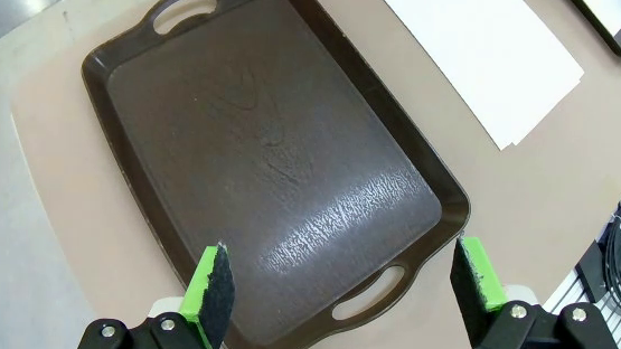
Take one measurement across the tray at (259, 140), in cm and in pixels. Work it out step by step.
Actual size ~ 29.0 cm
Edges: (155, 235), (381, 82)
Apparent size = sqrt((381 - 155)**2 + (235 - 82)**2) = 273 px
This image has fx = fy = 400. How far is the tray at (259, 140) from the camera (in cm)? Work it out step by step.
Distance from the camera = focal length * actual size / apparent size = 400 * 29.0 / 273 = 42.5 cm
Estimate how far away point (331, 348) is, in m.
0.362
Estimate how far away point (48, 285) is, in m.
1.076
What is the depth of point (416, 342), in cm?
37.4
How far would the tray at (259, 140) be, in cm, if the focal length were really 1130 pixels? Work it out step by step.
Distance from the camera = focal length * actual size / apparent size = 1130 * 29.0 / 273 = 120.0 cm
